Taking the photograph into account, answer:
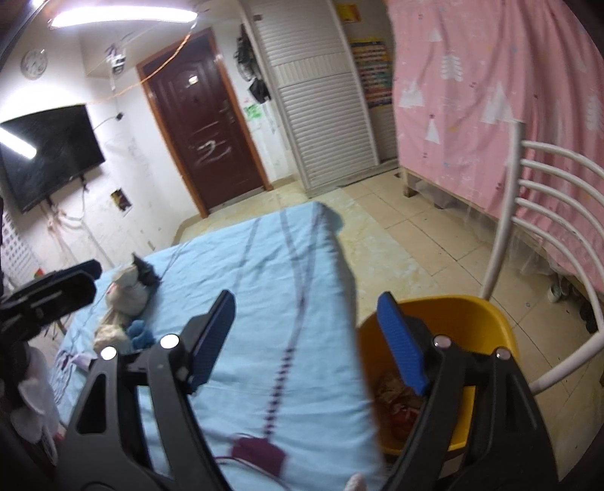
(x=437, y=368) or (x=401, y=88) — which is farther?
(x=401, y=88)

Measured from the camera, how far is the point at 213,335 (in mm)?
85

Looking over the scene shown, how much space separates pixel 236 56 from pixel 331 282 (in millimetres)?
2085

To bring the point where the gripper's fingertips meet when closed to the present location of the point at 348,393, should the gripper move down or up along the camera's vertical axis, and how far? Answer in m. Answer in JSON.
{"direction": "down", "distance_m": 0.072}

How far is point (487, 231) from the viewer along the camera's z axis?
98.9 centimetres

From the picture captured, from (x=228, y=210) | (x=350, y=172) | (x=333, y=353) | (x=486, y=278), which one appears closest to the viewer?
(x=333, y=353)

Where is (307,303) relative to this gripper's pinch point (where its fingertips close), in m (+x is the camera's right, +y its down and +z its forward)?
(0.000, 0.025, 0.085)

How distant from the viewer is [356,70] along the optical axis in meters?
1.613

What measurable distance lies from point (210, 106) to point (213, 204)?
3.832 ft

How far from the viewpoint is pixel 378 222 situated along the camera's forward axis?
5.145 feet

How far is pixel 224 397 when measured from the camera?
150 millimetres

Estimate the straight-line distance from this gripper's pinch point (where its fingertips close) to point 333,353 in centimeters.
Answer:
6.8

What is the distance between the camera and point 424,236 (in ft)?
4.315

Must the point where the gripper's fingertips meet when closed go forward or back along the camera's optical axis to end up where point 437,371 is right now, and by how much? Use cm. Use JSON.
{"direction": "back", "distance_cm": 7.0}

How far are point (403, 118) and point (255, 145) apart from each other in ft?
5.291

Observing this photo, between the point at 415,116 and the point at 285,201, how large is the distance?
1.451 meters

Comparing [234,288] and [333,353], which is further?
[234,288]

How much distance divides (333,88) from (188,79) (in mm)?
1571

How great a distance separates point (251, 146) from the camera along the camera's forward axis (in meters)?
2.351

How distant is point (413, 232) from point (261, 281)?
1.341 meters

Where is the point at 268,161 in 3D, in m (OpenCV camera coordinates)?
(-0.415, -0.864, 2.507)

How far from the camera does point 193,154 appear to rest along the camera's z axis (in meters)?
2.270

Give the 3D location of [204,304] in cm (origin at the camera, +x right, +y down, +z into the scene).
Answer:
(-12.1, 7.9, 25.2)

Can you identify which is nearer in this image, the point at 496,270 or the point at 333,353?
the point at 333,353

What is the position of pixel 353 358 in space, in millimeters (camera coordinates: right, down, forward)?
(37, 92, 160)

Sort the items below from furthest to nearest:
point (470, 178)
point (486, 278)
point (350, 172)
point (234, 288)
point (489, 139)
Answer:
point (350, 172) → point (470, 178) → point (489, 139) → point (486, 278) → point (234, 288)

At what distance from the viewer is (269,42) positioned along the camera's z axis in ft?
4.467
